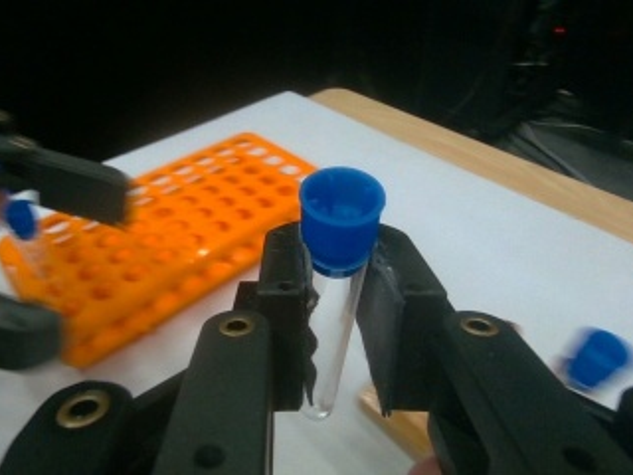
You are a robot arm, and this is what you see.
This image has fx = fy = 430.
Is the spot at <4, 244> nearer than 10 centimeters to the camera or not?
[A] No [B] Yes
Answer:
A
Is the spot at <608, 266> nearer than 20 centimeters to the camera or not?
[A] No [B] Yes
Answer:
A
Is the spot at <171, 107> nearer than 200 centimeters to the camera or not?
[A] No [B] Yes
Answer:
B
